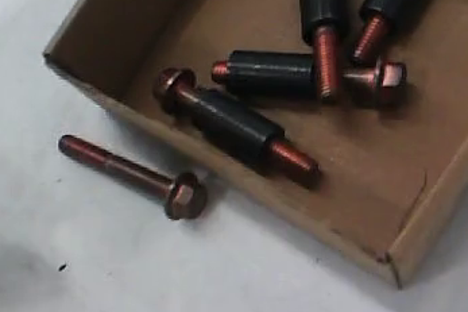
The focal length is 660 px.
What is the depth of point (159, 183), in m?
0.264
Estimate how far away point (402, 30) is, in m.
0.250
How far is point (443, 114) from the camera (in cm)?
23.7
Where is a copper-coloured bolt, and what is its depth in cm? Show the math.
Position in the image: (378, 85)
Endpoints: (350, 86), (408, 80)
Size in pixels = sqrt((408 - 350)^2 + (86 - 80)^2) = 58 px
True size: about 2.0 cm
Distance = focal length * true size / size in pixels = 660 * 2.0 / 58 = 22.8 cm
